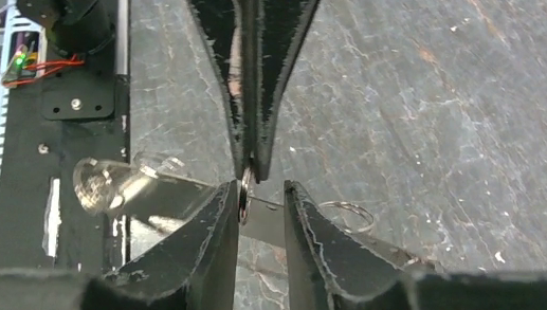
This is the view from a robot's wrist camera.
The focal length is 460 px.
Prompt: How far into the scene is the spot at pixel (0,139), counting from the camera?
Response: 43.1 centimeters

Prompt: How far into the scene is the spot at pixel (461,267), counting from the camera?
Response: 44.3 centimeters

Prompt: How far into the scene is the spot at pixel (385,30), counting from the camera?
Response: 53.2 centimeters

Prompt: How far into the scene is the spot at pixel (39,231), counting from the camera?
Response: 40.6 centimeters

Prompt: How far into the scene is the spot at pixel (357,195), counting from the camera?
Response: 45.7 centimeters

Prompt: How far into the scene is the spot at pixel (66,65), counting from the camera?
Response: 45.3 centimeters

